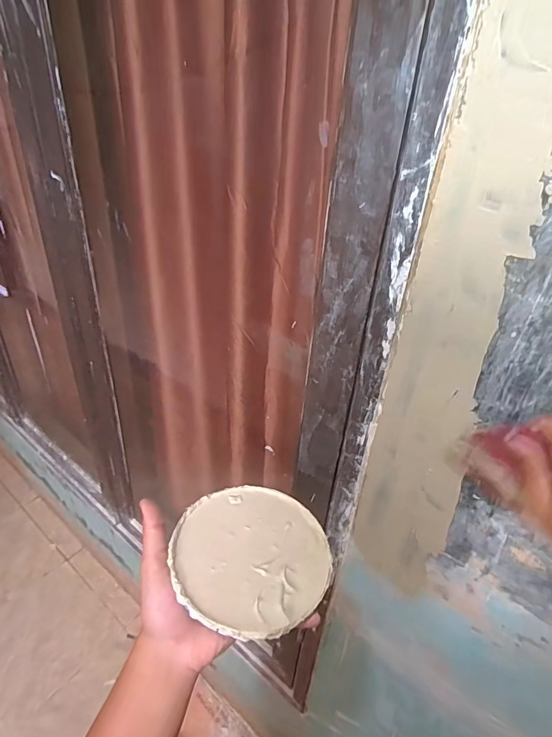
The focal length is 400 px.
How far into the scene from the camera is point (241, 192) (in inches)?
29.61

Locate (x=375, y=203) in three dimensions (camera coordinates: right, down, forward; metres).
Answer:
(0.103, -0.171, 0.416)

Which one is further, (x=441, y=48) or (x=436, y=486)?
(x=436, y=486)

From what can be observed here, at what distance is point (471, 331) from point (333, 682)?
0.792m

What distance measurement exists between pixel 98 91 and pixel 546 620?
1101mm

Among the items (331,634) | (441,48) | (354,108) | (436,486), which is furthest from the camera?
(331,634)

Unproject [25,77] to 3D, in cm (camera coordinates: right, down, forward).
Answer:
(-45.5, -52.8, 73.1)

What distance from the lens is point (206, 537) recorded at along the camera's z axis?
39.0 cm

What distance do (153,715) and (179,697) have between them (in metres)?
0.023

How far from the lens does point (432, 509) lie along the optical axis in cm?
50.2

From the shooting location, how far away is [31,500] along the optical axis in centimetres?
169.0

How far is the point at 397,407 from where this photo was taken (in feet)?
1.583

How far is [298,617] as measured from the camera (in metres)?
0.336

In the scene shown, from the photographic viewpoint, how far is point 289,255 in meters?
0.849

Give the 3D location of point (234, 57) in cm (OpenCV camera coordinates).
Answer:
(-6.7, -49.9, 64.8)

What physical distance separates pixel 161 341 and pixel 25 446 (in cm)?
94.7

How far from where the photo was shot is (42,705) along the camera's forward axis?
1.188 meters

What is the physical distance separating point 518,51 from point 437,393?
299 mm

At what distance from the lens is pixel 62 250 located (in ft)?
2.926

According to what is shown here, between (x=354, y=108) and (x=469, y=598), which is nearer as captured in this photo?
(x=354, y=108)

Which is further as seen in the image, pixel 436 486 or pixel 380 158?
pixel 436 486

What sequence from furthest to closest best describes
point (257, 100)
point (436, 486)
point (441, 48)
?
point (257, 100), point (436, 486), point (441, 48)

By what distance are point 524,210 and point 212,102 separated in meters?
0.659
